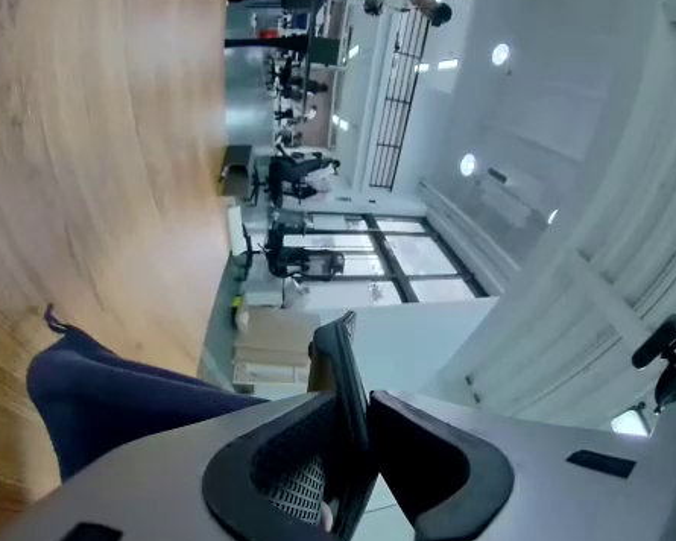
Q1. what depth is the point at (216, 347) at
A1. 1.78 m

Q2. Which is closer: the point at (520, 391), the point at (398, 266)?
A2. The point at (520, 391)

Q3. Measured from the camera, is the point at (465, 116) farther than the point at (520, 363)?
A3. Yes

Q4. Work out how far the point at (398, 266) is from the point at (512, 318).
A4. 2.97 m

Q5. Would you say the point at (512, 318) lies more than 3 m from where the camera is?
A5. No

Q6. What distance separates the point at (382, 254) from the camera?
A6. 4.95 m

Q7. In the actual world, the point at (520, 391) is how far from the point at (465, 116)?
A7. 6.59 m

